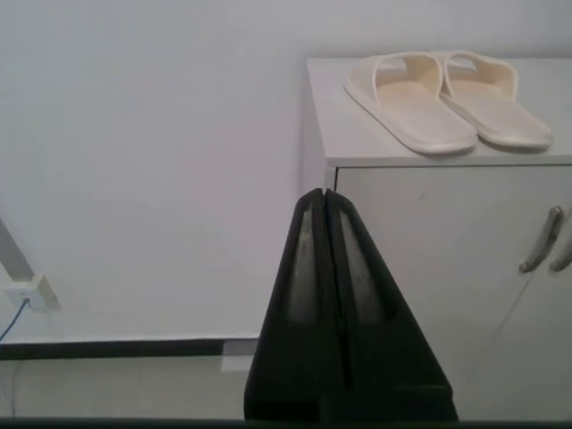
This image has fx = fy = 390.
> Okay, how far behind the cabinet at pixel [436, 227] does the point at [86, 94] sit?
0.163 meters
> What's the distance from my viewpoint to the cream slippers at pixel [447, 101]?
0.347 meters
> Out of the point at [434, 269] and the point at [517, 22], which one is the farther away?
the point at [517, 22]
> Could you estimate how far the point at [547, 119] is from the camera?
0.360 meters
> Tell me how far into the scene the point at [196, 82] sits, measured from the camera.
0.503 meters
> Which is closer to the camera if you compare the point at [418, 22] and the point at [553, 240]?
the point at [553, 240]
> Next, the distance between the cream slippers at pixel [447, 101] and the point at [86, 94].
0.433 meters
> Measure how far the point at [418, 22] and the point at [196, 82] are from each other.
0.287 meters
